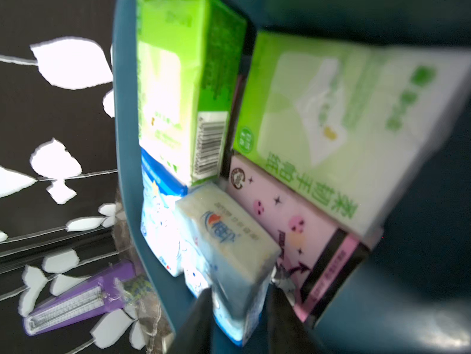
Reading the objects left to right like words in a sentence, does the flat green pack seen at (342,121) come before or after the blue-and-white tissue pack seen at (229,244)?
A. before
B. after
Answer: B
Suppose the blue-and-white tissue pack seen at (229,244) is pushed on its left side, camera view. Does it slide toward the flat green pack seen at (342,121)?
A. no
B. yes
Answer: B
